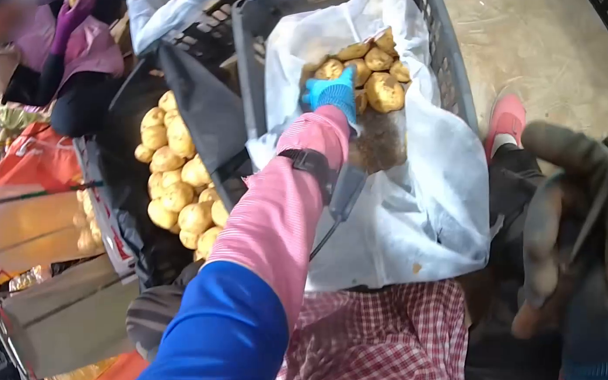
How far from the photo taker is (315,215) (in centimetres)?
28.2

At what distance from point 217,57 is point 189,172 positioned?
33.9cm

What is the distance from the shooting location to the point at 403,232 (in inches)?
14.39

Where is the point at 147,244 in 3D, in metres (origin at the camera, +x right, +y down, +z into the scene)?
(-0.388, 0.128, 0.570)

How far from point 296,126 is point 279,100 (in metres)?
0.112

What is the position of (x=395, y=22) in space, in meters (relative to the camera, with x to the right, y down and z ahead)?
(0.127, -0.248, 0.323)

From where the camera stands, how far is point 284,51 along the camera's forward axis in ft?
1.407

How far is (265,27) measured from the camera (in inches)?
16.96

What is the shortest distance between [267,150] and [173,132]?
276mm

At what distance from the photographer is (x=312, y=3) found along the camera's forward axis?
1.339 feet

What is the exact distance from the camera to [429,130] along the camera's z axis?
13.84 inches

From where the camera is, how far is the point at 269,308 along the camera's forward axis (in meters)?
0.197

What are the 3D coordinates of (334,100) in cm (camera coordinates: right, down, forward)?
(4.5, -13.7, 39.3)

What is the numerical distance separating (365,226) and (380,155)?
0.780 feet

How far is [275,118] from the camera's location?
0.426 m

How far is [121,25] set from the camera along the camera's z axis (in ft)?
2.890
